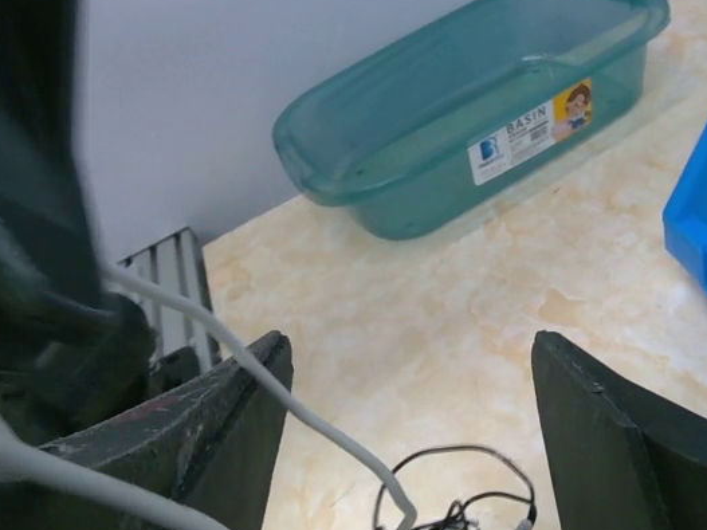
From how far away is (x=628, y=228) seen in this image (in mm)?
415

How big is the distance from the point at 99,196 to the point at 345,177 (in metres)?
0.26

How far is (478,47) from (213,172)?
1.079 ft

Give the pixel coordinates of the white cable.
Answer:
(319,427)

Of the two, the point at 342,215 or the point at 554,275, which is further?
the point at 342,215

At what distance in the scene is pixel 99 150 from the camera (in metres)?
0.62

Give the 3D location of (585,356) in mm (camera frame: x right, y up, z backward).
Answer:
(49, -19, -117)

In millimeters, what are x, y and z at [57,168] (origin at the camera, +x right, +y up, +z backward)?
(-39, 13, -83)

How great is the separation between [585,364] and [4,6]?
0.11 meters

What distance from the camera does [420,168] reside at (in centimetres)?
44.2

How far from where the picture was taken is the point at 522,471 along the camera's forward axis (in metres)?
0.32

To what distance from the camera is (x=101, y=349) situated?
1.179 feet

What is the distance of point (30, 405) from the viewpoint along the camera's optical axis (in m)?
0.33

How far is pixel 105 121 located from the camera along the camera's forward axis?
0.61 meters

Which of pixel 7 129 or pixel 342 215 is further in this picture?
pixel 342 215

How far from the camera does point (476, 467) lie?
333mm

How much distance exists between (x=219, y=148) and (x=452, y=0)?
0.30 meters

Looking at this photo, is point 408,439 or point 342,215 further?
point 342,215
